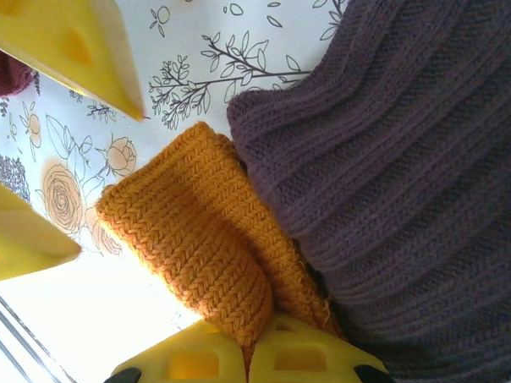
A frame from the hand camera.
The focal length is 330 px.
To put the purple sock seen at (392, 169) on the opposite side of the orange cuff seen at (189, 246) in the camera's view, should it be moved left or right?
left
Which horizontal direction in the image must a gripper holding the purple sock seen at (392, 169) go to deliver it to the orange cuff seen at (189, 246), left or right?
left
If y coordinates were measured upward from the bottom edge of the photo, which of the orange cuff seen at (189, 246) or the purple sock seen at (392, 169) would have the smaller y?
the orange cuff
